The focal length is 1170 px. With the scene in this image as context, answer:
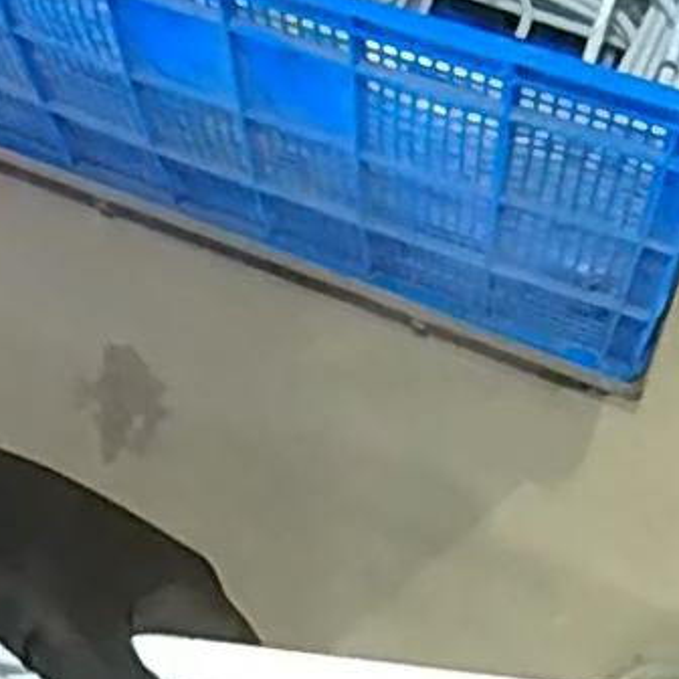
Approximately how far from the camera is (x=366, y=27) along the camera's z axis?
1.100 metres

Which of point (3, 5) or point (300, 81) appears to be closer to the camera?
point (300, 81)

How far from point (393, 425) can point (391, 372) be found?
0.073 meters

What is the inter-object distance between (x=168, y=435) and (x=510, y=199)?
2.045 ft

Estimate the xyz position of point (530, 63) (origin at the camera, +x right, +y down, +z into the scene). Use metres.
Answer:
(0.176, -0.253, 1.044)

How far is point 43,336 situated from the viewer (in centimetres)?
166.3

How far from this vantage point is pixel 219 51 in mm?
1273

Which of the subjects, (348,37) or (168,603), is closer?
(168,603)

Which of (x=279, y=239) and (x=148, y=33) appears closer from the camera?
(x=148, y=33)

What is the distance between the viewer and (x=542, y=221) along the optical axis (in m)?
1.275

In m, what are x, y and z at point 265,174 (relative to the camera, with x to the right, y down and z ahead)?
(-0.093, -0.210, 1.483)

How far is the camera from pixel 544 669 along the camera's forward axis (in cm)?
145.0

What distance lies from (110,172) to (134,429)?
0.365m

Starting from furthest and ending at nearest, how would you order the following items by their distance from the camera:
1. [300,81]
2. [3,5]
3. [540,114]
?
[3,5], [300,81], [540,114]

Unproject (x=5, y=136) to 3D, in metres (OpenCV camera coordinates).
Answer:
(-0.488, -0.300, 1.730)

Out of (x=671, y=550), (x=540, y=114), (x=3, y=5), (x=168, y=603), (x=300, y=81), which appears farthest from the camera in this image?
(x=671, y=550)

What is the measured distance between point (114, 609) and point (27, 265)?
1.374 meters

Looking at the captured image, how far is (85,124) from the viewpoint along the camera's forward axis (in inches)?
63.27

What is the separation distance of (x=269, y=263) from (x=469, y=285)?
32.8cm

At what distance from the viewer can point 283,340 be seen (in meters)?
1.656

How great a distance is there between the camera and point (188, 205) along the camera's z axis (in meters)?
1.651

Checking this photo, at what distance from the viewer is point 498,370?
1628 millimetres

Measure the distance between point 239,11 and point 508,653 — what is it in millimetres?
833
